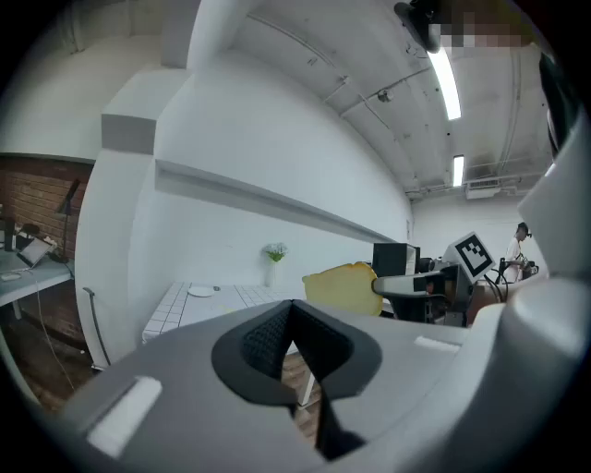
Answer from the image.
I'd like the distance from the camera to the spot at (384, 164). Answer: 2.56 m
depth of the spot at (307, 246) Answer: 1.32 m
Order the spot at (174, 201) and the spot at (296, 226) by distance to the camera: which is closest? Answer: the spot at (174, 201)
